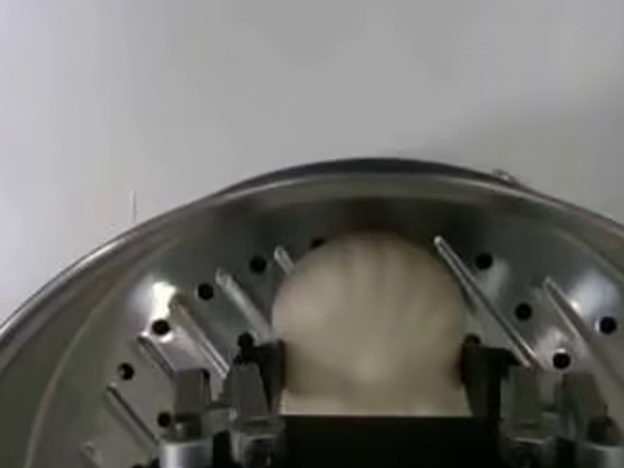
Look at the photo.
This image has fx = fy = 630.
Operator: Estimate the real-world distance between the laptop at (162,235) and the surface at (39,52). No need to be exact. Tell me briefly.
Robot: I don't see any laptop in this image.
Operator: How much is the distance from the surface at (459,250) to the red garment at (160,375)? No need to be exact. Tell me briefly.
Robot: I can't spot any red garment.
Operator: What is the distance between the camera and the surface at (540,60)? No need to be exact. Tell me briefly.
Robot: The surface at (540,60) sits about 14 inches away.
